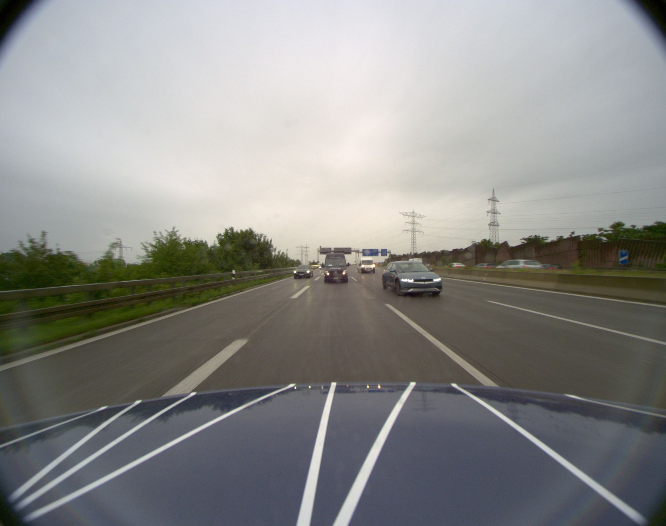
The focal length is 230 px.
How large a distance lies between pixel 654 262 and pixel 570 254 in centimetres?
835

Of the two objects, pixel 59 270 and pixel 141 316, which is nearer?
pixel 141 316

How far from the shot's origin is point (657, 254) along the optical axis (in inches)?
905

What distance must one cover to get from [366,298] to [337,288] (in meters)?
5.07

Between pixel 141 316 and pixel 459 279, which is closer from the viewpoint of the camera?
pixel 141 316

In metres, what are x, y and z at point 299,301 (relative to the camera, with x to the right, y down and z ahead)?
(-1.53, 1.61, 10.39)

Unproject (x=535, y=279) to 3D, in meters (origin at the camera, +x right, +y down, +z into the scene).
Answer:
(10.58, 0.74, 12.32)

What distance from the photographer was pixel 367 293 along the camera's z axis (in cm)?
1242

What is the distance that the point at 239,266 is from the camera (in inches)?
1125

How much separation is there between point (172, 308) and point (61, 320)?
12.0 feet

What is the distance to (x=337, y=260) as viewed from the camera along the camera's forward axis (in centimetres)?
2439

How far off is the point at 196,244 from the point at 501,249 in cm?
5199

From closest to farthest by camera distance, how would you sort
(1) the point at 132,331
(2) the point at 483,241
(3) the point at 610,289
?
(1) the point at 132,331
(3) the point at 610,289
(2) the point at 483,241

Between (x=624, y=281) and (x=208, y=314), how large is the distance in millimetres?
15179

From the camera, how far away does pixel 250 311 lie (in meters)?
8.51

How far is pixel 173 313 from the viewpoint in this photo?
839 centimetres

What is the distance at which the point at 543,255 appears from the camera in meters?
35.6

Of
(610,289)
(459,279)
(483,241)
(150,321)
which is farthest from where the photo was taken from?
(483,241)

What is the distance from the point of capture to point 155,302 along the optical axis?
8.07 m

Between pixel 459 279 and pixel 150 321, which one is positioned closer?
pixel 150 321

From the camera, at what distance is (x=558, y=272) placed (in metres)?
13.3

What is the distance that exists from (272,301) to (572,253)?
4037 centimetres

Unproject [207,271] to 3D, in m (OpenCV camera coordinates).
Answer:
(-10.02, 0.47, 18.44)
